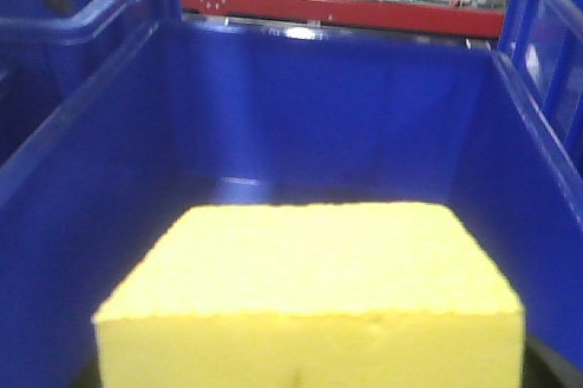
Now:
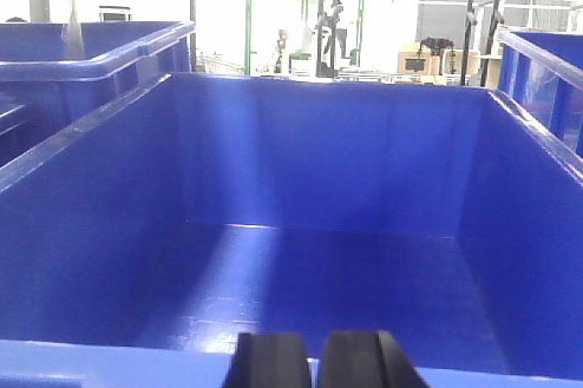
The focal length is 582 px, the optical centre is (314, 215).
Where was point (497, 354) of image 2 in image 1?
hidden
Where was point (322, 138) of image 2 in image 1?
[317, 96]
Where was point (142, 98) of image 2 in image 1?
[130, 62]
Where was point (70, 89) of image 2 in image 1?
[55, 51]
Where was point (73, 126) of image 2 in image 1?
[60, 112]
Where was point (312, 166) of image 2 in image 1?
[306, 124]
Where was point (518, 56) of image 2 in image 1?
out of view
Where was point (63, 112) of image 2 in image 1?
[48, 74]
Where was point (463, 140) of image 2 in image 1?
[461, 104]
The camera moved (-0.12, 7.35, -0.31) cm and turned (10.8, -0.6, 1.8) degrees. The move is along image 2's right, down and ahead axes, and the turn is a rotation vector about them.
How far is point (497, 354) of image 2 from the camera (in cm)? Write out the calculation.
In image 1: hidden, so can't triangulate
Depth by eye ≈ 45.2 cm
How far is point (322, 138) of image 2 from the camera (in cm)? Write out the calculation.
In image 1: (317, 96)
Lens distortion: small
With the camera's turn undone = (317, 96) rotated by (-10.8, 0.6, -1.8) degrees = (321, 207)
Shift in y = 207 - 138 = 69 px
Pixels from centre = 207 - 215 = -8 px
Depth = (focal length * move down - pixels from centre * move ahead) / shift = (582 * 7.35 - (-8) * (-0.31)) / 69 = (4277.7 - 2.48) / 69 = 4275.22 / 69 = 62.0 cm
